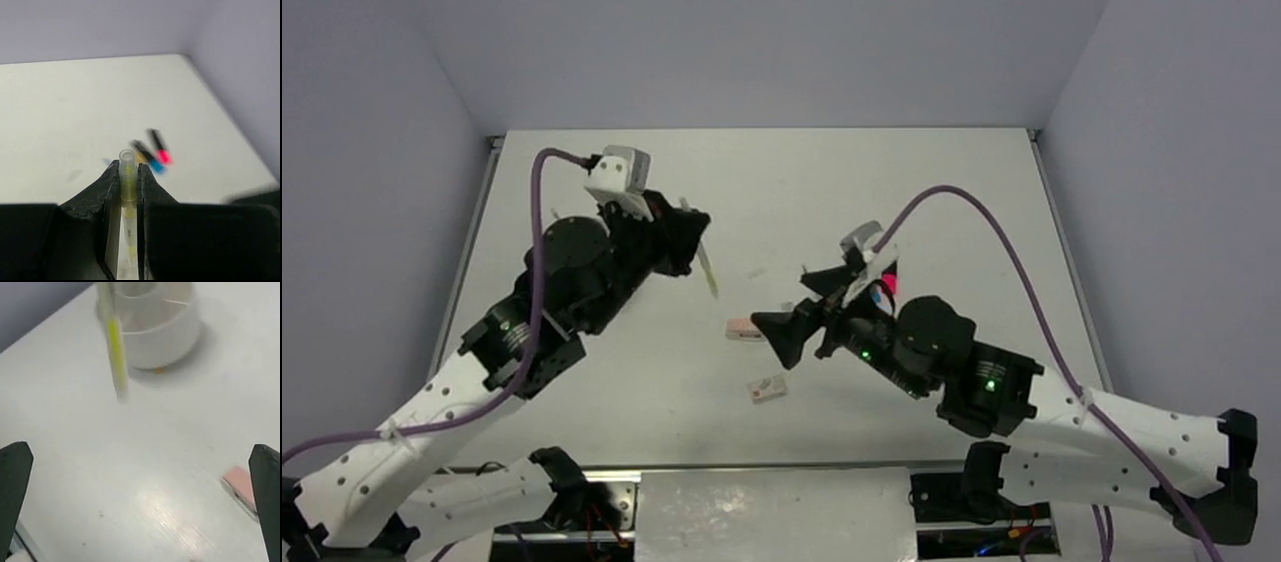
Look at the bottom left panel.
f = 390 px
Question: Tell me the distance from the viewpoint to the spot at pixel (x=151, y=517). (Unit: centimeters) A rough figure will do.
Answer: 46 cm

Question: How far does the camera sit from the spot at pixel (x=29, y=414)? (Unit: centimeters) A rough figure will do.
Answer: 61 cm

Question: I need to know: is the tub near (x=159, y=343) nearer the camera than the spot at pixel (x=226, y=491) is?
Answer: Nope

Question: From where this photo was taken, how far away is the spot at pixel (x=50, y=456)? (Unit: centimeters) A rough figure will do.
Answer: 55 cm

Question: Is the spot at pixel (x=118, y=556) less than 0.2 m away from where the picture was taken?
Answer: Nope

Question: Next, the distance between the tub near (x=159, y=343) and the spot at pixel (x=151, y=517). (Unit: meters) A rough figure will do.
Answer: 0.23 m

